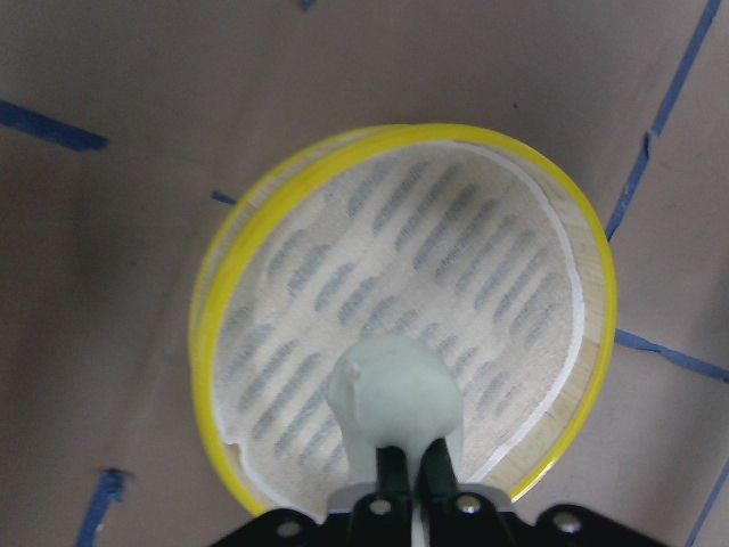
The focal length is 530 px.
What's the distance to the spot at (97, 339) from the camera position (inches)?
10.3 inches

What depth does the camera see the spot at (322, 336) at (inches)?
10.8 inches

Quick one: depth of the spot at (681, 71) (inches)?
13.5 inches

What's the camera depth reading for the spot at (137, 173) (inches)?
9.9 inches

